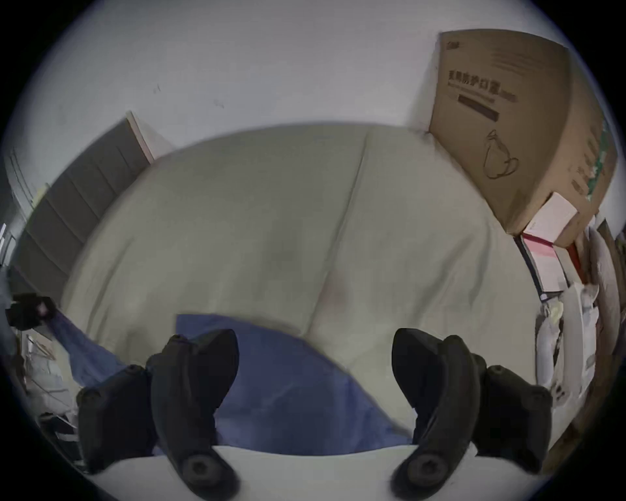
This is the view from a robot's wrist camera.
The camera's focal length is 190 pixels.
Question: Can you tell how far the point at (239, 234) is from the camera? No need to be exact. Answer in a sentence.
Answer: Looking through the camera, the point at (239, 234) is about 29 centimetres away.

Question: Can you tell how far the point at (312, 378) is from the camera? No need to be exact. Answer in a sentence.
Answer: Looking through the camera, the point at (312, 378) is about 17 centimetres away.

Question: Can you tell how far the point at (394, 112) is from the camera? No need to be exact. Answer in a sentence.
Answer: Looking through the camera, the point at (394, 112) is about 57 centimetres away.

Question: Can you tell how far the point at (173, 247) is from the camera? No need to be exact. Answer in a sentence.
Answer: Looking through the camera, the point at (173, 247) is about 29 centimetres away.

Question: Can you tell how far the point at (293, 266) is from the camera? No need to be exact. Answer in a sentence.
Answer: Looking through the camera, the point at (293, 266) is about 25 centimetres away.

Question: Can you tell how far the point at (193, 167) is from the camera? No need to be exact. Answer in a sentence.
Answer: Looking through the camera, the point at (193, 167) is about 50 centimetres away.

